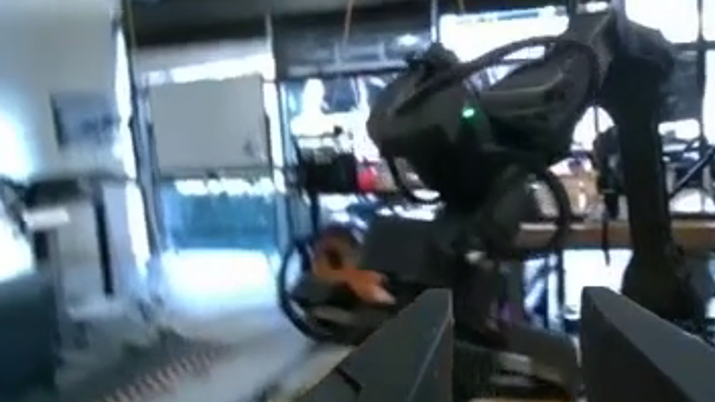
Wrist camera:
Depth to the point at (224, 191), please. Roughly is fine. Approximately 4.4 m.
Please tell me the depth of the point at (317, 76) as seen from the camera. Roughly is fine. Approximately 4.5 m.
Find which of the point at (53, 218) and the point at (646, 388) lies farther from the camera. The point at (53, 218).
